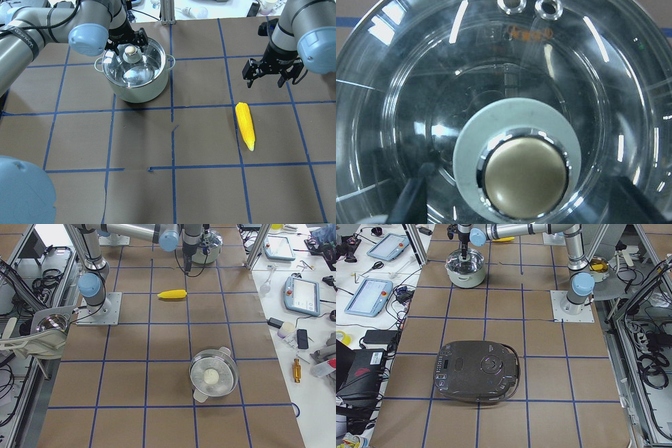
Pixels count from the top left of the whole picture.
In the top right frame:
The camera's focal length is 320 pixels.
What's the grasp width for the lid knob at (526,177) in centimetres? Tell me briefly.

For the lid knob at (526,177), the width is 3cm.

